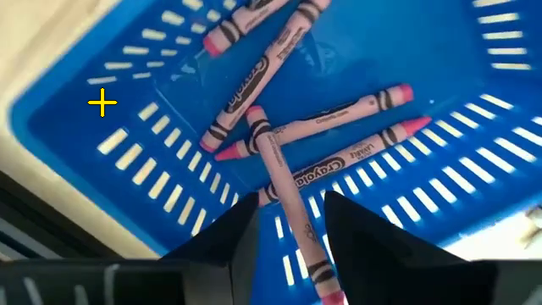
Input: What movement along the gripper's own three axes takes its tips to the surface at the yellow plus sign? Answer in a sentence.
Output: The displacement from the fingertips to the surface at the yellow plus sign in the end-effector frame is 2.6 inches to the left, 1.6 inches up and 0.3 inches back.
